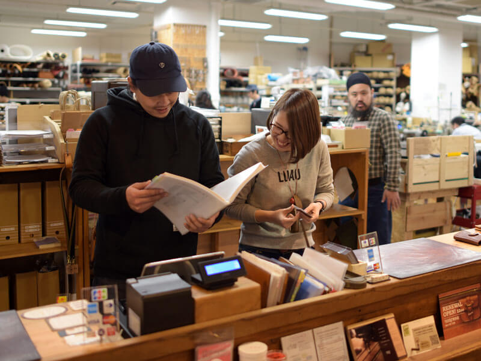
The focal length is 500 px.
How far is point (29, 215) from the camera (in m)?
3.21
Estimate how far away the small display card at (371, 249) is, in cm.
195.4
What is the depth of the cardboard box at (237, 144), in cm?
364.1
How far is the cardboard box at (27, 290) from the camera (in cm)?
326.4
